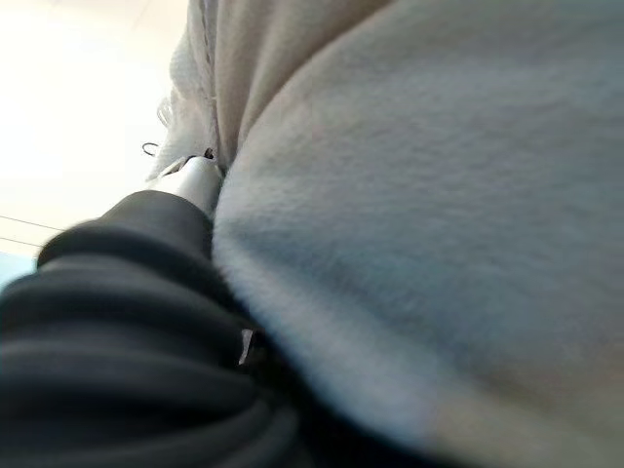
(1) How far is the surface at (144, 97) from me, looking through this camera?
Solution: 52.4 inches
